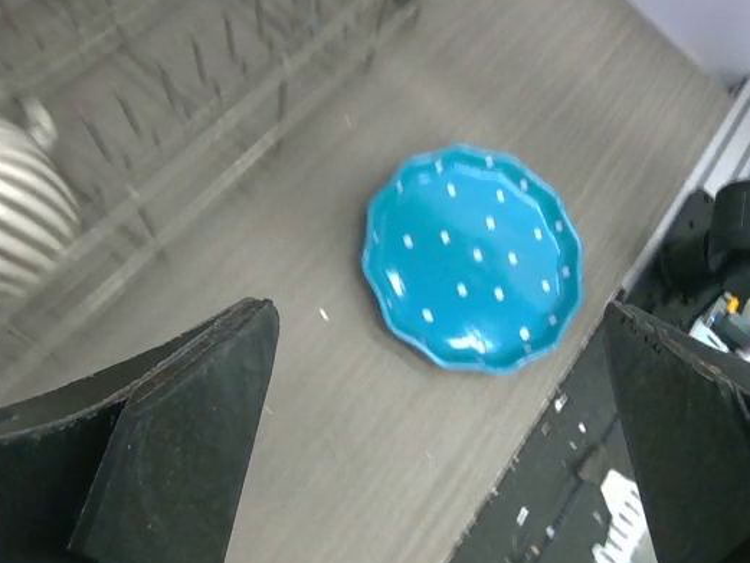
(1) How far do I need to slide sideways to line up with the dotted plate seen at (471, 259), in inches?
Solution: Right by 0.9 inches.
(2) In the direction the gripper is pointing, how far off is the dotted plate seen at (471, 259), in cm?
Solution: 21.5 centimeters.
